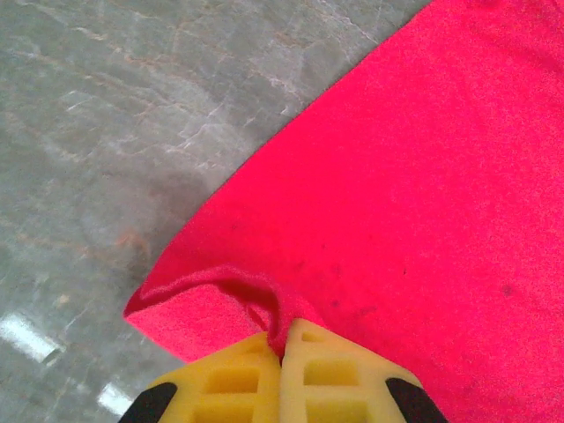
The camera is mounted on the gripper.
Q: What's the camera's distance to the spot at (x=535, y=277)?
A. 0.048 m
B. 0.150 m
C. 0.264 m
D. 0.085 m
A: C
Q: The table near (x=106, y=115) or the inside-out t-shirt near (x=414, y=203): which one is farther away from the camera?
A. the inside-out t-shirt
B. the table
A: A
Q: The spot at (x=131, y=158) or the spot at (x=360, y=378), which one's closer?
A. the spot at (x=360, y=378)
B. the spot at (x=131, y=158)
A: A
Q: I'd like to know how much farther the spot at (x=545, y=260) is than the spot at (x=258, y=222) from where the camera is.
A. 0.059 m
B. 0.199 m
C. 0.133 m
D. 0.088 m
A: A
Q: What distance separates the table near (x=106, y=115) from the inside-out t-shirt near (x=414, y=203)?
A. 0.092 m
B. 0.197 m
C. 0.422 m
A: B
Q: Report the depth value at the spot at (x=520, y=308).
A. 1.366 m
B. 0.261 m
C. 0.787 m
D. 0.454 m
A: B
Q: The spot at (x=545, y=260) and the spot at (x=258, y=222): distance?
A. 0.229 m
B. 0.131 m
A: A
